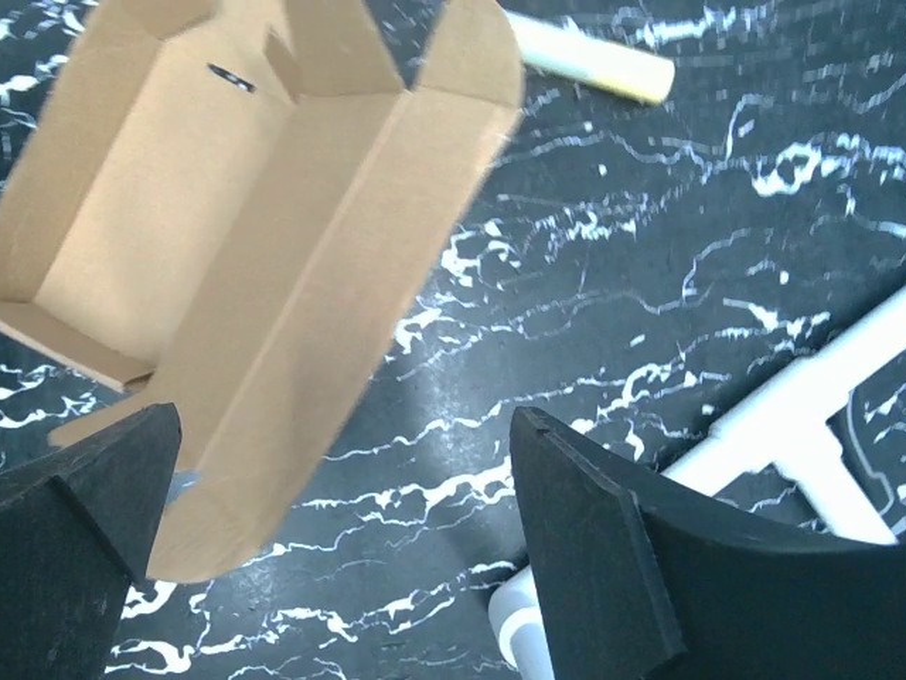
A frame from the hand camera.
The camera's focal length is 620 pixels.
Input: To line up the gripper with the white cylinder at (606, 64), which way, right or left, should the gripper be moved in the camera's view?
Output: right
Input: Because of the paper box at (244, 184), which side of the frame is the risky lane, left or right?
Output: left
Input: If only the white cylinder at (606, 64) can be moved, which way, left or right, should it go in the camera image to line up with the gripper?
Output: left
